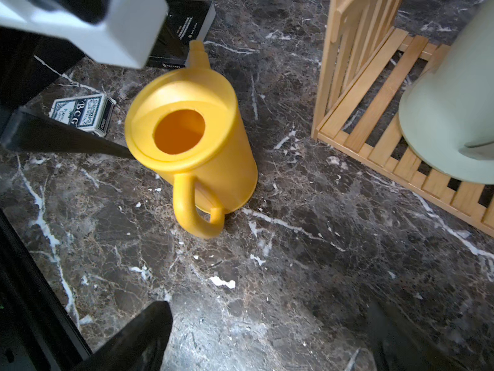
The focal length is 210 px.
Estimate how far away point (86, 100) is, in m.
0.328
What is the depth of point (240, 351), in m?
0.208
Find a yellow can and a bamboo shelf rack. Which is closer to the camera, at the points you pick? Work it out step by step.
Yellow can: pixel (205, 121), depth ≈ 15.4 cm
Bamboo shelf rack: pixel (362, 40), depth ≈ 22.1 cm
Compare the depths: 15.4 < 22.1
Closer: yellow can
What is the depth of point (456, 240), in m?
0.223
